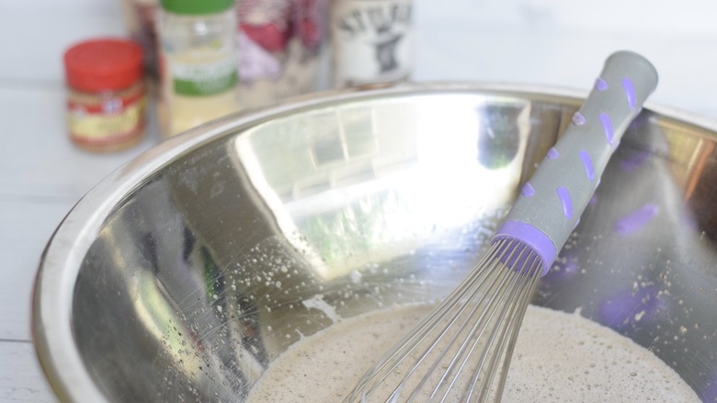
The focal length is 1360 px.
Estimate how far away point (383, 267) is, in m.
0.796
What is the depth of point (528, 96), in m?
0.801
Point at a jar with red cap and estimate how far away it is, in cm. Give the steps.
Location: (106, 94)
Edge pixels: (103, 39), (108, 150)
Size in the image = sqrt((108 - 103)^2 + (150 - 39)^2) = 111 px
Actual size ≈ 7.7 cm
Depth = focal length * actual size / size in the image = 1360 * 7.7 / 111 = 94.3 cm
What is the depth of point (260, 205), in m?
0.767
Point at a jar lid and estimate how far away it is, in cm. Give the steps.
Location: (103, 64)
Edge pixels: (65, 68), (141, 62)
Size in the image = sqrt((141 - 65)^2 + (68 - 62)^2) = 76 px
Actual size ≈ 5.1 cm
Depth = focal length * actual size / size in the image = 1360 * 5.1 / 76 = 91.3 cm
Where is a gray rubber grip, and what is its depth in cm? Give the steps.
Location: (580, 158)
Edge pixels: (527, 243), (641, 57)
Size in the image = sqrt((641 - 527)^2 + (243 - 57)^2) = 218 px
Actual size ≈ 11.6 cm
Depth = focal length * actual size / size in the image = 1360 * 11.6 / 218 = 72.4 cm
